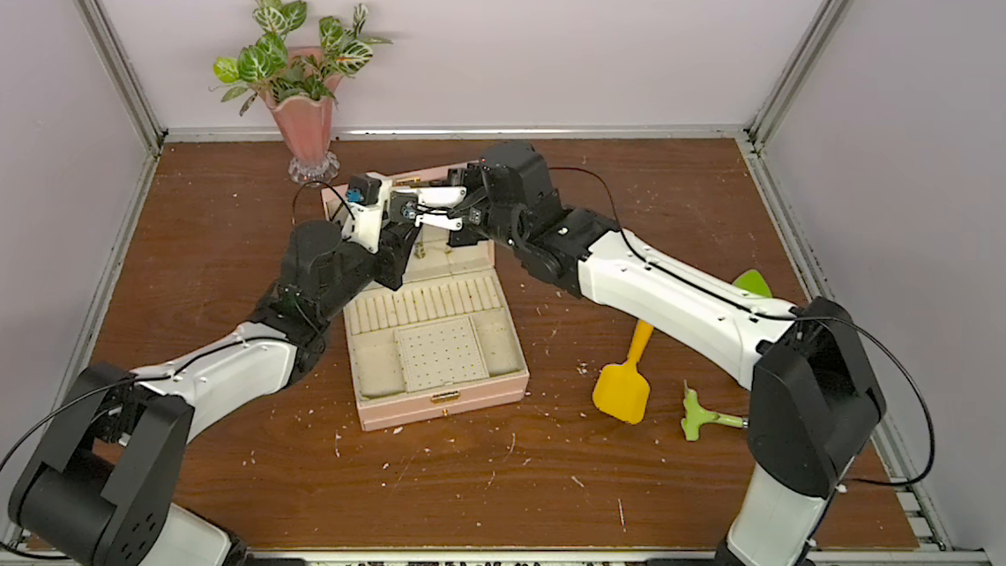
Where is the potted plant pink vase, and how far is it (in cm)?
(299, 85), 103.4 cm
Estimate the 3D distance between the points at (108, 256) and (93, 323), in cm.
13.1
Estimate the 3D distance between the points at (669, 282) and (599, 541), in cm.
42.7
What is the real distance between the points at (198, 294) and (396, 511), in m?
0.46
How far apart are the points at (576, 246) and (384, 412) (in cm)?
37.6
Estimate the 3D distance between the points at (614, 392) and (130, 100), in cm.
96.1
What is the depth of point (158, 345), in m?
0.97
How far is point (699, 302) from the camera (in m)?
0.53
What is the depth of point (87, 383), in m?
0.48
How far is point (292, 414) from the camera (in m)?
0.90
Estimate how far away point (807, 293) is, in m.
1.03
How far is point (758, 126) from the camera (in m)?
1.24
